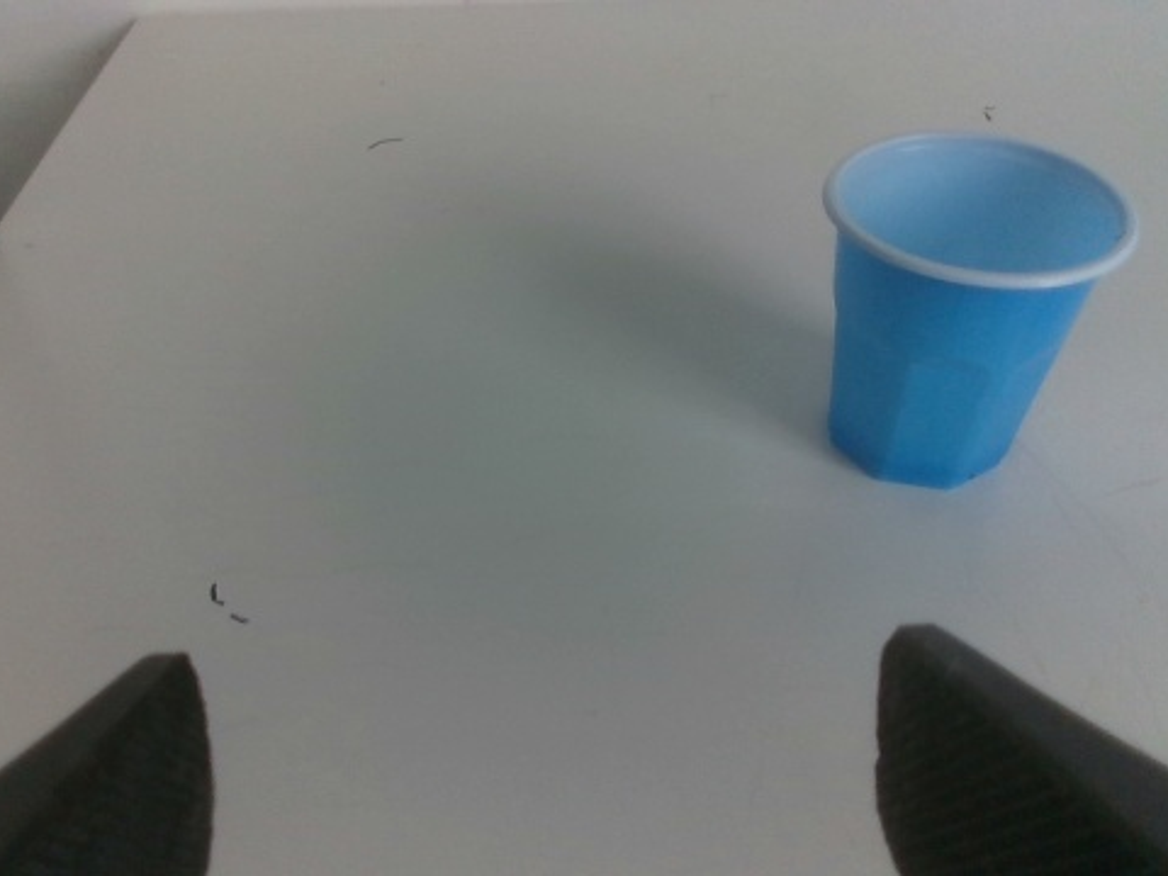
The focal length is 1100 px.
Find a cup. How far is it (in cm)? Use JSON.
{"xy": [984, 227], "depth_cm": 30.1}
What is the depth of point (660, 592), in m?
0.288
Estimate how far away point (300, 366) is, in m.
0.367
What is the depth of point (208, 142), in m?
0.493
